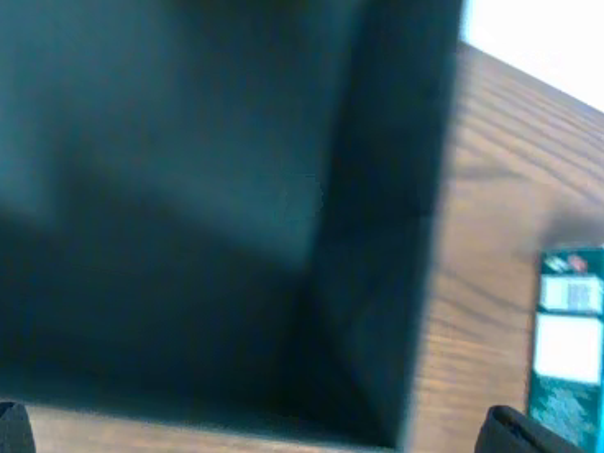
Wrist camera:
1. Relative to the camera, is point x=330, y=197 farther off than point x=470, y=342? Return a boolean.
false
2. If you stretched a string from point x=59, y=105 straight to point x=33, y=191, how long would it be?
35mm
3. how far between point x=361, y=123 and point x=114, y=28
110mm
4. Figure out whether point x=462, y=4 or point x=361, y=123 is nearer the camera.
point x=462, y=4
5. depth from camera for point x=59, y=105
197mm
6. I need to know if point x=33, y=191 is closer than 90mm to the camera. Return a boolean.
false
